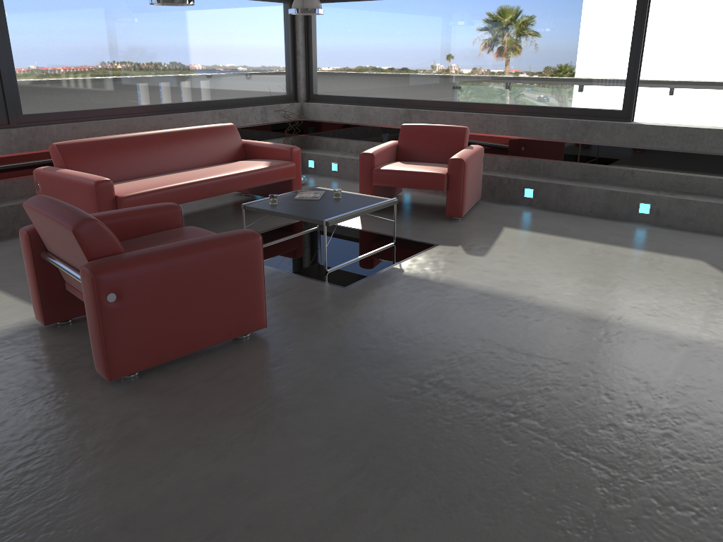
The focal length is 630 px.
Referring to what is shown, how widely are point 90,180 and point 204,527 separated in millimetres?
3814

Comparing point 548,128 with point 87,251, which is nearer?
point 87,251

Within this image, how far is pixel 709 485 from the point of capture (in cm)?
259

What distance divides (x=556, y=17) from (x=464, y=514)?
6.30m

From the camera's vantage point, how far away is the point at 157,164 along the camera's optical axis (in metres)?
6.53

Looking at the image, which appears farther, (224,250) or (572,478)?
(224,250)

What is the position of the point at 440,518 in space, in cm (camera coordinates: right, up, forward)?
(30, -95, 240)

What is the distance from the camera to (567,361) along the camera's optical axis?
3616 millimetres

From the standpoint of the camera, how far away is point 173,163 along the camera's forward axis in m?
6.68

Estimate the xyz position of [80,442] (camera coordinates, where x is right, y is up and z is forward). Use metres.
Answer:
(-1.28, -0.78, 2.86)

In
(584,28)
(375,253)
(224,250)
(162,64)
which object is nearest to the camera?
(224,250)

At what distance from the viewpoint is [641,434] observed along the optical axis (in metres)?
2.93

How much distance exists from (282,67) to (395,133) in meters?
2.04

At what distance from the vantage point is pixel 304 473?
265cm

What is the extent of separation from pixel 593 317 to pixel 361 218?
10.1ft

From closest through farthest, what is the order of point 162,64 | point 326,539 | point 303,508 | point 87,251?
point 326,539 < point 303,508 < point 87,251 < point 162,64

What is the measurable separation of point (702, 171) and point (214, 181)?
16.3ft

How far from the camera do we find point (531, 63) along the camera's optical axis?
7.40 metres

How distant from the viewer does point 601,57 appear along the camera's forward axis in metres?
6.93

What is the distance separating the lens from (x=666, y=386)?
3349 mm

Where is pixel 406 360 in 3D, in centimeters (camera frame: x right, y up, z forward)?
(26, -52, 362)

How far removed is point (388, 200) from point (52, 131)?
3637mm

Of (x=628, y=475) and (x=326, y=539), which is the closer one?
(x=326, y=539)
